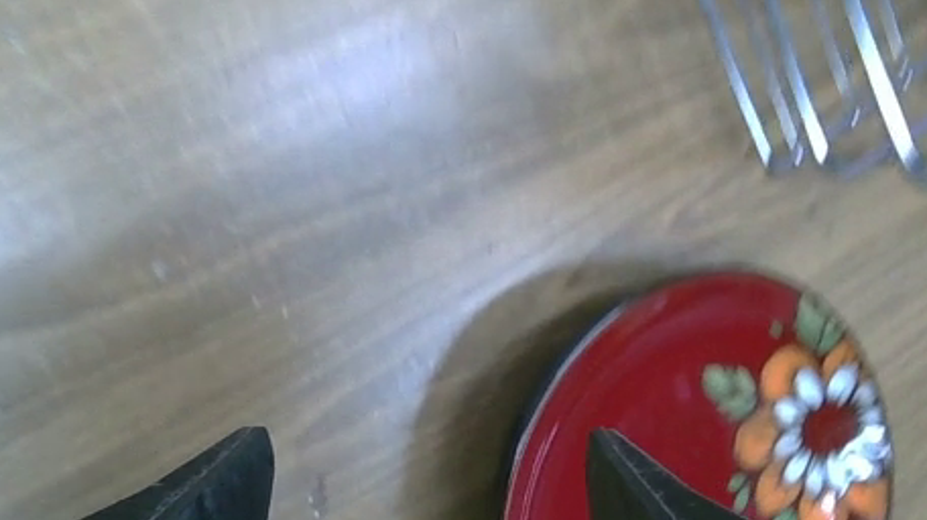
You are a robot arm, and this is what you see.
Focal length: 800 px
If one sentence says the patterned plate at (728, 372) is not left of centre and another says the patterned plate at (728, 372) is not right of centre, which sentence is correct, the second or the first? the first
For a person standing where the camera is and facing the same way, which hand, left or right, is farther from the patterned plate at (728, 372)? left
